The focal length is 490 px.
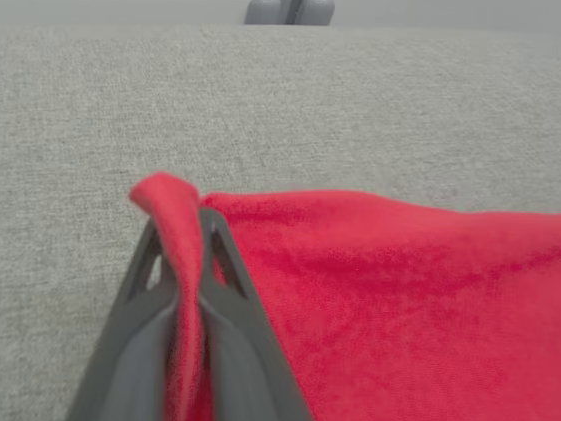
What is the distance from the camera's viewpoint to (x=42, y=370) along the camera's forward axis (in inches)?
5.01

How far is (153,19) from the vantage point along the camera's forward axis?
55.9 centimetres

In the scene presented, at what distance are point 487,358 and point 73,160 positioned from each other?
15.5cm

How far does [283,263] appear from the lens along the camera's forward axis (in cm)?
15.5

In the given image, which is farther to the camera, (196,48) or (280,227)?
(196,48)

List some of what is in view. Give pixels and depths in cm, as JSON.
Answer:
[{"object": "shirt", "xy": [510, 366], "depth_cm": 16.0}]

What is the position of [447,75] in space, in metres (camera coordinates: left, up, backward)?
(-0.093, 0.077, -0.292)

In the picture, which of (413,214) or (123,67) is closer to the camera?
(413,214)

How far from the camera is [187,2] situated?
556mm

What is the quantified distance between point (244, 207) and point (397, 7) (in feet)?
1.947

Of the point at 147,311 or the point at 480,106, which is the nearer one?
the point at 147,311

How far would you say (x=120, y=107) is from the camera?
0.687 feet

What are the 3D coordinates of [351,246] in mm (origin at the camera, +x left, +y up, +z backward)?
(-22, -11, -161)

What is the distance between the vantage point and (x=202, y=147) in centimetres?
20.1

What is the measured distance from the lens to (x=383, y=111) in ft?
0.813

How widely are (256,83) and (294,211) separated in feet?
0.351

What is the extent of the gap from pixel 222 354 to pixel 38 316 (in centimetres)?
9.0

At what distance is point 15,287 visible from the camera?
0.460ft
